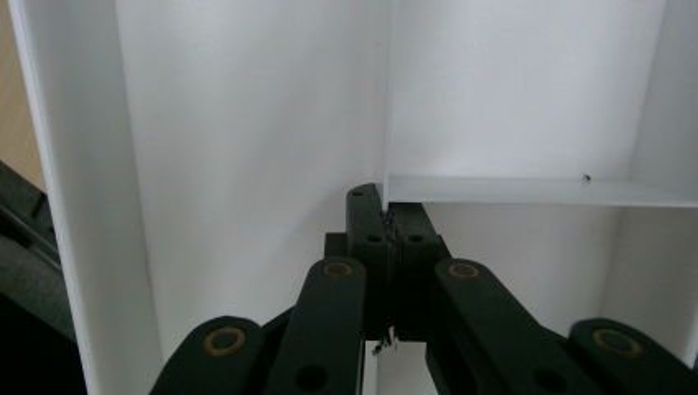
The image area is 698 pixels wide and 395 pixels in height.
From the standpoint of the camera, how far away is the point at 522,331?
0.057m

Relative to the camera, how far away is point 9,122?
296 millimetres

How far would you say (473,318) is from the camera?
0.061 metres

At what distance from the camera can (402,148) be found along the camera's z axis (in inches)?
6.83

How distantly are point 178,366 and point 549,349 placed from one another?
0.055 meters

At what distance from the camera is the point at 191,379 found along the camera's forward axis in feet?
0.160

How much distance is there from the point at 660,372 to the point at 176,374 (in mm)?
68

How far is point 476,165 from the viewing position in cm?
17.5

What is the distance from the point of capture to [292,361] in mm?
51

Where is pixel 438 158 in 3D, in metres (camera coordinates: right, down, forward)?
(0.044, -0.019, 0.175)

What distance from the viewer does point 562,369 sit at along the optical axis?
0.050 metres

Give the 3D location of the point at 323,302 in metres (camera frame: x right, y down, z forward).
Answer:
(-0.005, 0.019, 0.065)

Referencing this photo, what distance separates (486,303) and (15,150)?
392 mm

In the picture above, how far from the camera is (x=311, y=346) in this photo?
0.177ft

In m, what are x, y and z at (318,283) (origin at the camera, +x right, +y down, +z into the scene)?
(-0.006, 0.017, 0.071)

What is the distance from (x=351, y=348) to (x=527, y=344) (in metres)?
0.027

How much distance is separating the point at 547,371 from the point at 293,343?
0.037 m
